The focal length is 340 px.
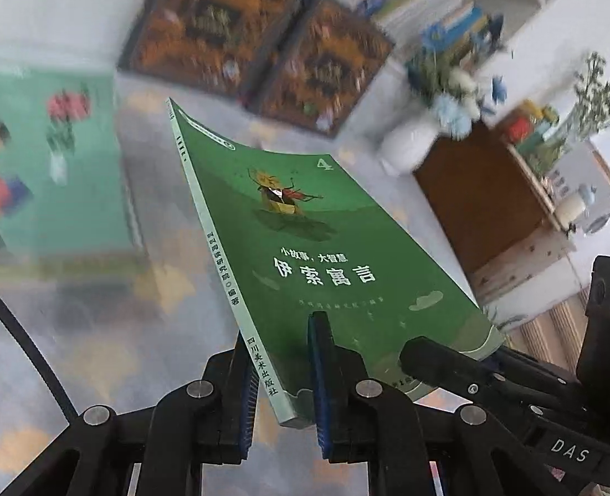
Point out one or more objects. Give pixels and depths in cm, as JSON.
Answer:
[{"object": "thin green paper book", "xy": [314, 254], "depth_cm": 19.0}]

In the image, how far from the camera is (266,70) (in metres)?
0.479

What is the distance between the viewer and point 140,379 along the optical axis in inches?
8.71

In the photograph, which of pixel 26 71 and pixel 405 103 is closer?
pixel 26 71

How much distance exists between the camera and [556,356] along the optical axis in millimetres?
1455

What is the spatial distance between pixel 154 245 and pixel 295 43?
0.370 metres

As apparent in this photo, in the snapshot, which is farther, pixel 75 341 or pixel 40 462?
pixel 75 341

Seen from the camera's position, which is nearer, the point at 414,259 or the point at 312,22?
the point at 414,259

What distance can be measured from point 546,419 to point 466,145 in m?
0.735

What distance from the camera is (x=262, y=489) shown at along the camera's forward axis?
0.748ft

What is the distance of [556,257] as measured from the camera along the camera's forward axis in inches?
46.92

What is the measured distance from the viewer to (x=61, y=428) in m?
0.163

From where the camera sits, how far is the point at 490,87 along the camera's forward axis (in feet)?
2.040

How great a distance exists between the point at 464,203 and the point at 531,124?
16.57 inches

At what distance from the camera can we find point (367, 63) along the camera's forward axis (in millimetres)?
533

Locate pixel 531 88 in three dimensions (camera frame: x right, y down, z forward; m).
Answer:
(0.672, -0.452, 0.751)

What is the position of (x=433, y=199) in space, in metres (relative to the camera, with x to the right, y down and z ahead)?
(0.315, -0.116, 0.784)

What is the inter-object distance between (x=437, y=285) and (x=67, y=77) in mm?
373
